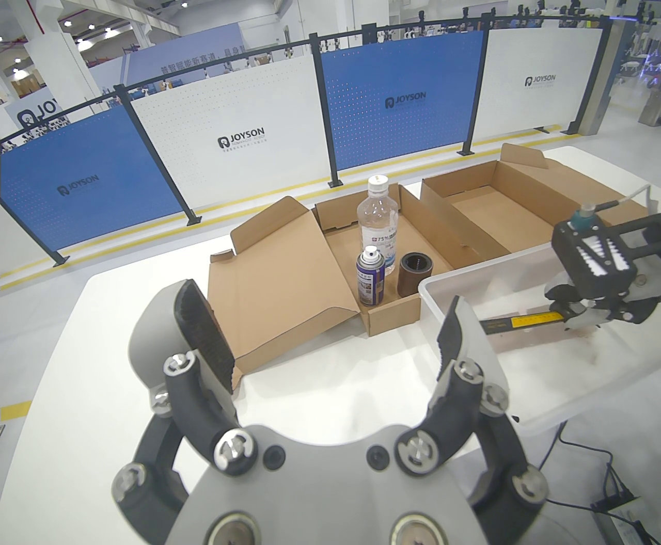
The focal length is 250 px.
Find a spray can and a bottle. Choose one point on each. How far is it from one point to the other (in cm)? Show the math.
Spray can: pixel (370, 277), depth ~ 38.3 cm
Bottle: pixel (378, 216), depth ~ 38.1 cm
Difference in the image plane ~ 9.5 cm
Depth difference = 38.3 - 38.1 = 0.2 cm
Total distance = sqrt(difference in the image plane**2 + depth difference**2) = sqrt(9.5**2 + 0.2**2) = 9.5 cm
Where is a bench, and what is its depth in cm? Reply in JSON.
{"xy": [104, 361], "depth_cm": 44.0}
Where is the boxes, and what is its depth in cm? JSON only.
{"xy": [280, 279], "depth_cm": 46.6}
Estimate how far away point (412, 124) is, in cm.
232.7
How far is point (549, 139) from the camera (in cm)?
250.1
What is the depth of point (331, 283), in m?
0.401
